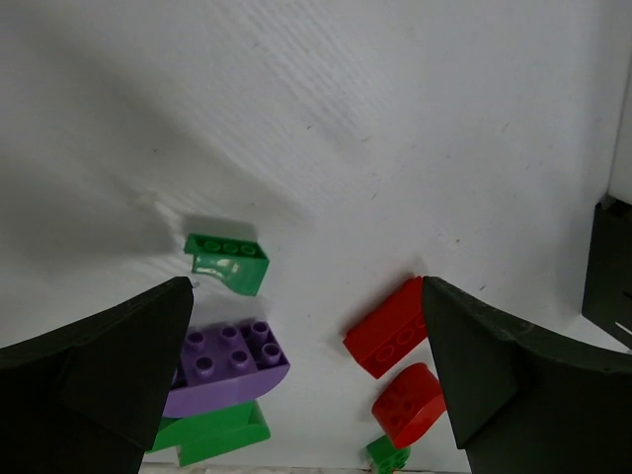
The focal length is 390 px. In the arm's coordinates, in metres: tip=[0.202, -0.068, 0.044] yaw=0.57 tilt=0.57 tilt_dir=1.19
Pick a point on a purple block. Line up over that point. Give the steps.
Purple block: at (227, 360)
Going straight down, the gripper lands at: (268, 239)
Error right in the image ≈ -0.031 m
Error up in the image ≈ -0.045 m
Image right, in the arm's axes = (cos(yaw), sin(yaw)) = (cos(0.57), sin(0.57)) = (0.842, 0.540)
Image up, in the arm's axes = (-sin(yaw), cos(yaw)) = (-0.540, 0.842)
Move = error right × image right + error up × image up = -0.031 × (0.842, 0.540) + (-0.045) × (-0.540, 0.842) = (-0.002, -0.055) m
Target = tip + move = (0.202, -0.068) + (-0.002, -0.055) = (0.200, -0.123) m
Length of the move = √((-0.002)² + (-0.055)²) = 0.055 m
Already lined up (within 0.02 m)? 0.055 ≥ 0.02, so no
